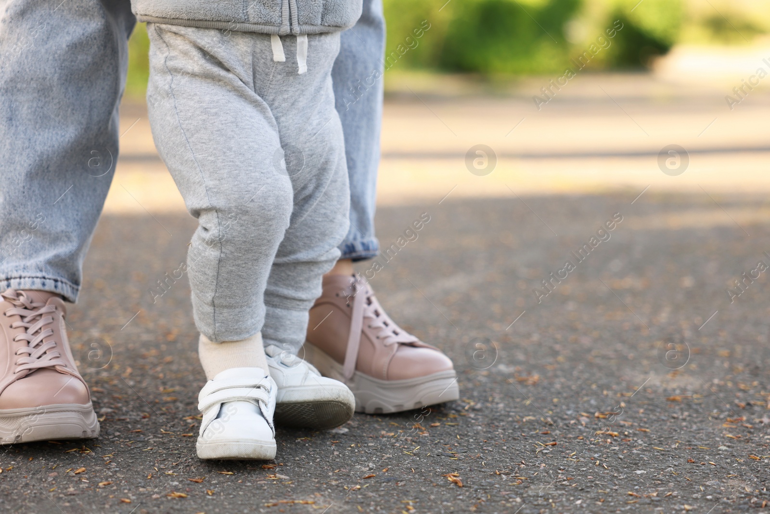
the grey sweatpants camera depth = 39 inches
